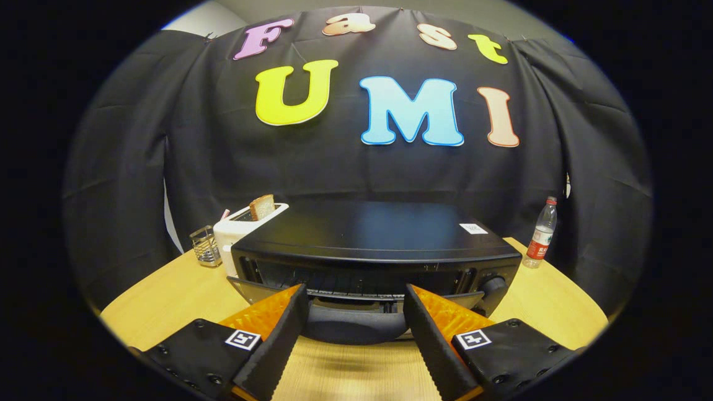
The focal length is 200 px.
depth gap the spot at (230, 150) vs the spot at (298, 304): 51.5 centimeters
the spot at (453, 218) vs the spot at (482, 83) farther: the spot at (482, 83)
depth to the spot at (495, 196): 65.0 centimeters
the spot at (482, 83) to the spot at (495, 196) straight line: 55.2 centimeters
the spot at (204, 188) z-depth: 64.4 centimeters
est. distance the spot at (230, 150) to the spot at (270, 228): 57.4 centimeters
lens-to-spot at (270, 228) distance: 25.3 centimeters
